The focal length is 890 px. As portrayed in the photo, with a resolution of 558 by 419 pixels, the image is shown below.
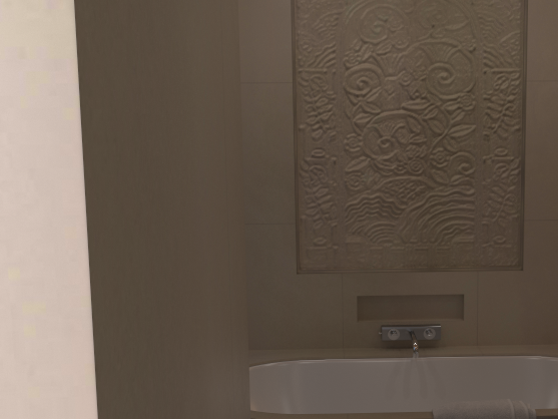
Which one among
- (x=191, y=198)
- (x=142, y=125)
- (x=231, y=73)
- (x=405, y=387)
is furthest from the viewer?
(x=405, y=387)

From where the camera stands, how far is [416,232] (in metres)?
4.14

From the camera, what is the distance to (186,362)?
0.74m

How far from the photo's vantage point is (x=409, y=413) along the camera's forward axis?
318cm

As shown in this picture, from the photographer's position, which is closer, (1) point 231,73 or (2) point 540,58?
(1) point 231,73

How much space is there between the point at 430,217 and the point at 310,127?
70 centimetres

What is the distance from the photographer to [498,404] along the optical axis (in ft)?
10.2

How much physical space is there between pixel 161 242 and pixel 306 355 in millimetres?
3494

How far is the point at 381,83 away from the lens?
13.4 feet

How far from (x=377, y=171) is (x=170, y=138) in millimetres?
3475

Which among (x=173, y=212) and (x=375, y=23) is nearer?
(x=173, y=212)

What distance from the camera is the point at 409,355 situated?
4.01 metres

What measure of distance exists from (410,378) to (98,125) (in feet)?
12.0

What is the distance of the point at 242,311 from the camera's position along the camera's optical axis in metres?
1.21

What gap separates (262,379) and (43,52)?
362cm

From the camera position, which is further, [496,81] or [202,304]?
[496,81]

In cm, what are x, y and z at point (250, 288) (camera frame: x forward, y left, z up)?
(418, 13, -37)

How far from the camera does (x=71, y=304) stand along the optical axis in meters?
0.46

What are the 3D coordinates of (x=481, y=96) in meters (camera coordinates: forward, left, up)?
(4.07, -0.93, 0.52)

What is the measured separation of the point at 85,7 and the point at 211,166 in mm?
465

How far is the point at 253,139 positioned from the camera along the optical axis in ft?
13.5

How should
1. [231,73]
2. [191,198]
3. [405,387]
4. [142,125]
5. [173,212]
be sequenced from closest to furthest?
1. [142,125]
2. [173,212]
3. [191,198]
4. [231,73]
5. [405,387]

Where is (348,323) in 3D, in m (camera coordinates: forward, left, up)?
(4.17, -0.33, -0.54)
